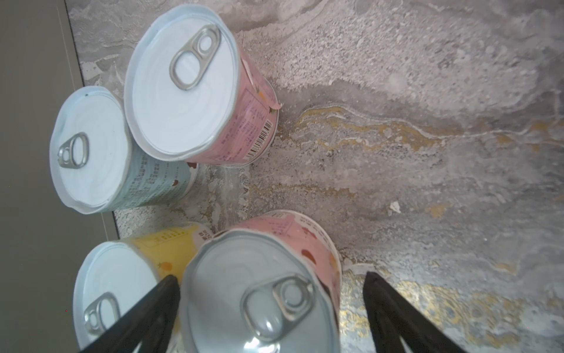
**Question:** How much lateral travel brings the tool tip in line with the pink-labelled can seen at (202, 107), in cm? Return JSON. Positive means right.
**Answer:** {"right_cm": -3.1}

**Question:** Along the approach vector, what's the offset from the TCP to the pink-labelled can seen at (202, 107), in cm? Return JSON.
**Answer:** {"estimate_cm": 3.9}

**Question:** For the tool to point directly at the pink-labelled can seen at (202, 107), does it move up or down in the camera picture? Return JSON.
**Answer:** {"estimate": "up"}

